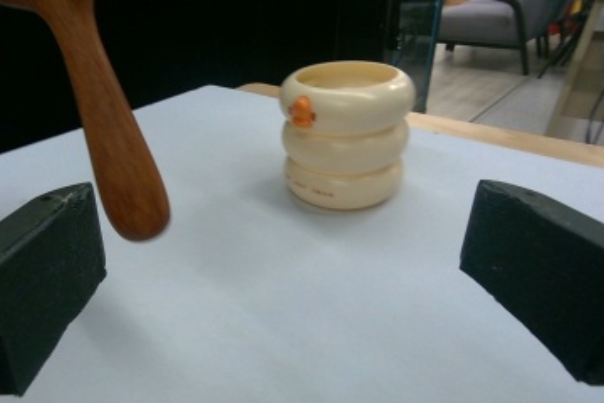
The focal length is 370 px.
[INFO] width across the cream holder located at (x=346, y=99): 9.8 centimeters
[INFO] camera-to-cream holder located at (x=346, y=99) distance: 24.8 centimeters
